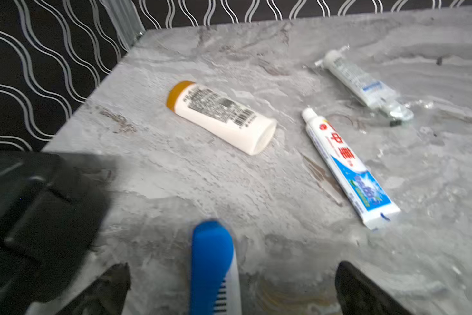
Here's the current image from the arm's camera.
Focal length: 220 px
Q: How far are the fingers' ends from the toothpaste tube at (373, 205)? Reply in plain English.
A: The Euclidean distance from the gripper fingertips to the toothpaste tube at (373, 205) is 10.8 centimetres.
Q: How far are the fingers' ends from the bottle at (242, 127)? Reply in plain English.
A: The Euclidean distance from the gripper fingertips to the bottle at (242, 127) is 11.4 centimetres.
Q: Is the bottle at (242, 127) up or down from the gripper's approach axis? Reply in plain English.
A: For pointing at the bottle at (242, 127), the required vertical shift in the gripper's frame is up.
